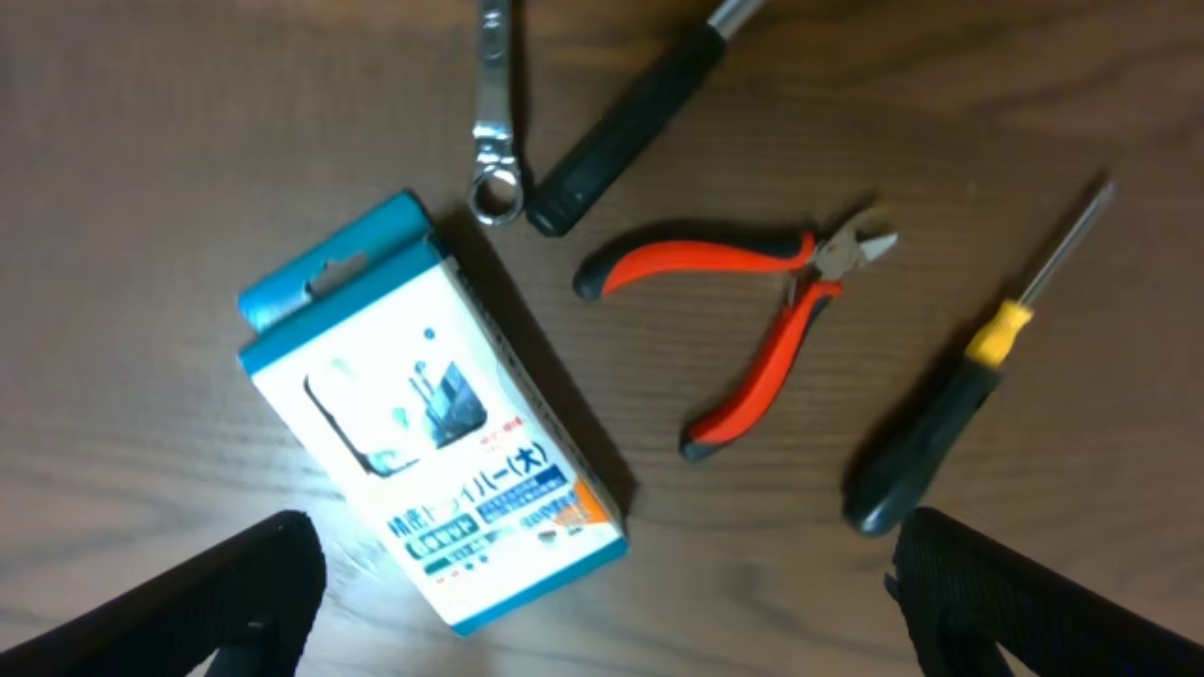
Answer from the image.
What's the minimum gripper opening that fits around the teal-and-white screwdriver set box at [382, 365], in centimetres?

Maybe 7.6 cm.

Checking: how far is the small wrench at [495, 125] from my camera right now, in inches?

Somewhere near 7.5 in.

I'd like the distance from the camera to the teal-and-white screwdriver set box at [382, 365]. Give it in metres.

It's roughly 0.199 m from the lens.

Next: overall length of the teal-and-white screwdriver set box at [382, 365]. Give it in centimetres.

around 14.7 cm

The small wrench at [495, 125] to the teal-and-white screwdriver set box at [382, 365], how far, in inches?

Close to 3.4 in.

